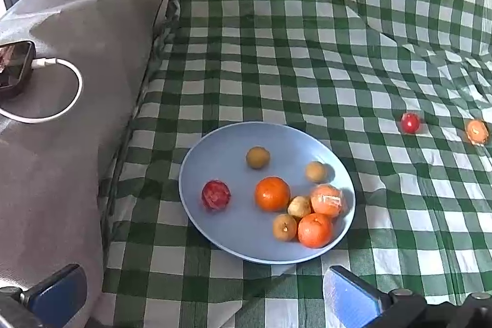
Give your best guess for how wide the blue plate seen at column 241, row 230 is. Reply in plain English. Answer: The blue plate seen at column 241, row 230 is roughly 196 mm across.
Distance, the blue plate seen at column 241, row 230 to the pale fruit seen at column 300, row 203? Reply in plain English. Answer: Taking depth into account, the blue plate seen at column 241, row 230 and the pale fruit seen at column 300, row 203 are 69 mm apart.
